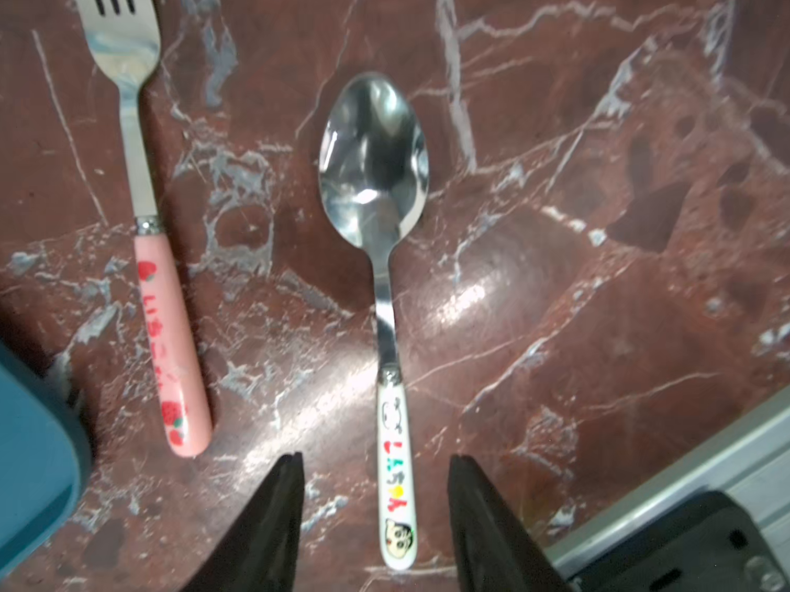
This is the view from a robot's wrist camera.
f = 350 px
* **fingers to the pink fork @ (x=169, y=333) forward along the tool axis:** 4.0cm
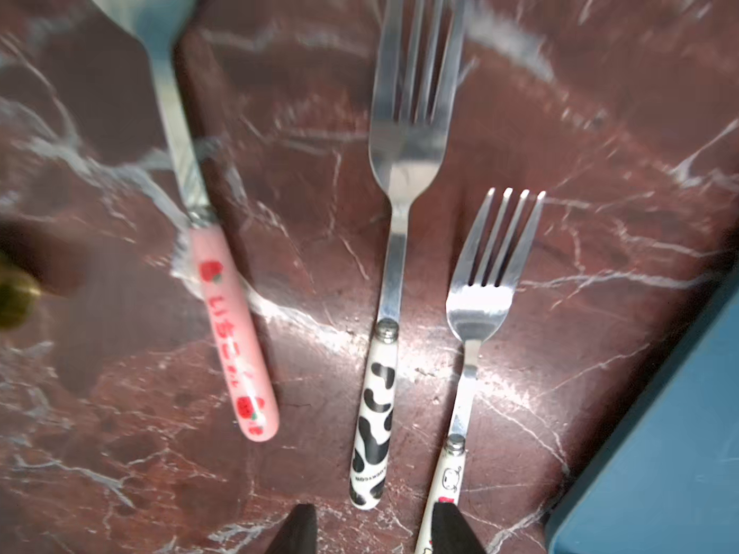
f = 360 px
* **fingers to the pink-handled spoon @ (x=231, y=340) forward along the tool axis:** 4.3cm
